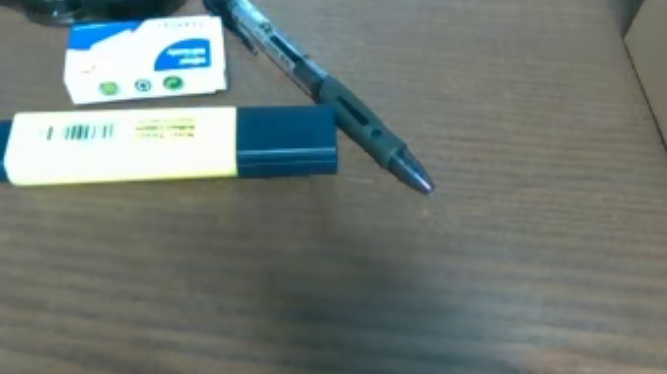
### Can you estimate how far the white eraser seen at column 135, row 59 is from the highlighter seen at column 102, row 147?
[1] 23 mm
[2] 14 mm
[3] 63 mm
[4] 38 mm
[4] 38 mm

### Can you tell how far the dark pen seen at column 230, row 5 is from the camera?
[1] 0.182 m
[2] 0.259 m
[2] 0.259 m

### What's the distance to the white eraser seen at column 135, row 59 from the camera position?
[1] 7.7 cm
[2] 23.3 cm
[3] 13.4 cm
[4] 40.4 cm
[2] 23.3 cm

